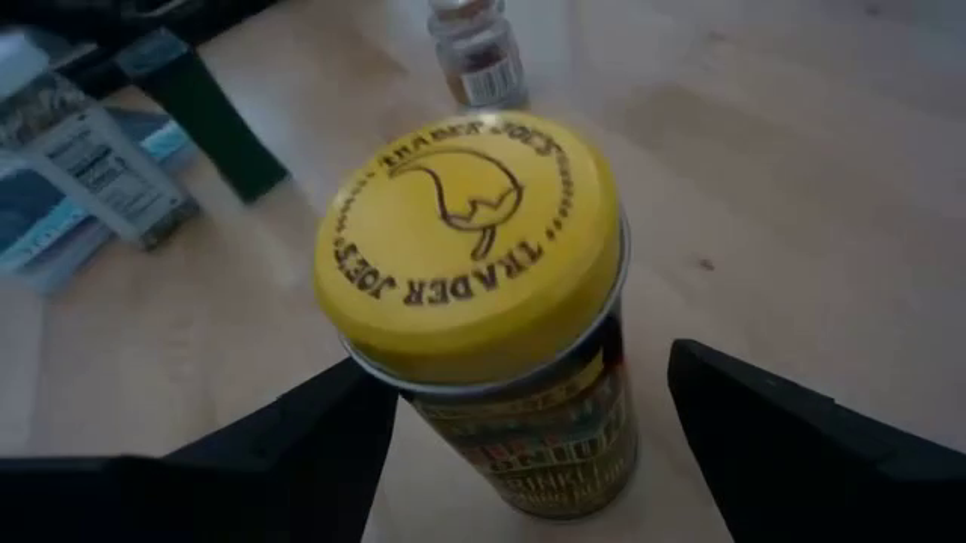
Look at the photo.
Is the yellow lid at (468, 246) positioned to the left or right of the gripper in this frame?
Horizontally, the yellow lid at (468, 246) is offset from the gripper to the left.
